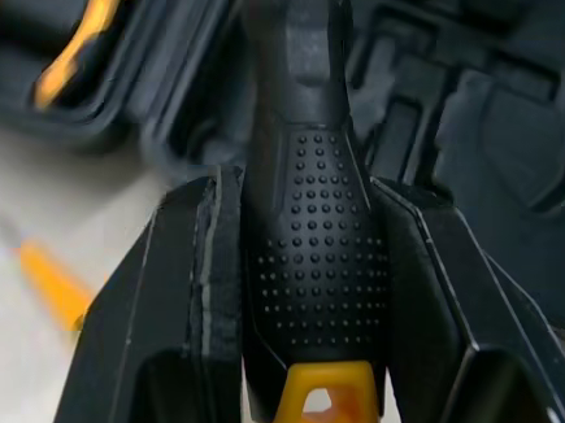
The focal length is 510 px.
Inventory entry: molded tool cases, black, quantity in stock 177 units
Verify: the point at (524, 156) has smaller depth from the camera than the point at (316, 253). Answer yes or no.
No.
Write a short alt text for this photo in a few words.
Gripper over a molded black case
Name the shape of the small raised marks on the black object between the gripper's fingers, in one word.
Dots
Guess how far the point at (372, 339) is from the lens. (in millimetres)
69
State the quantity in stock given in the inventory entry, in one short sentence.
The quantity in stock is 177 units.
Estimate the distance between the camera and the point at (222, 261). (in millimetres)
63
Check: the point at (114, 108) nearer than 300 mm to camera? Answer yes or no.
Yes.
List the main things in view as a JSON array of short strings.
["black gripper fingers", "black textured object with an orange end", "black molded case", "blurry orange object on the pale surface", "blurry orange and black object in the case"]
